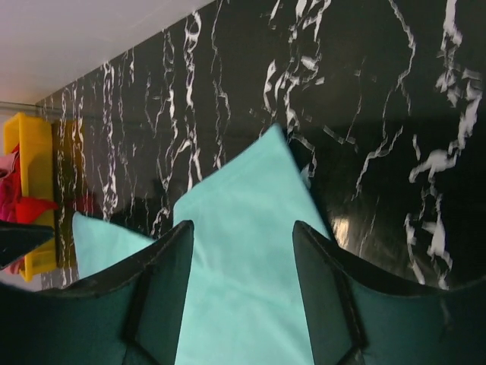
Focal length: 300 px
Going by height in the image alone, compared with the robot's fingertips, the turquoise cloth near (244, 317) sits lower.
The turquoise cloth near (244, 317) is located 14.1 cm from the end effector's fingertips.
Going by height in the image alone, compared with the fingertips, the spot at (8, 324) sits lower.
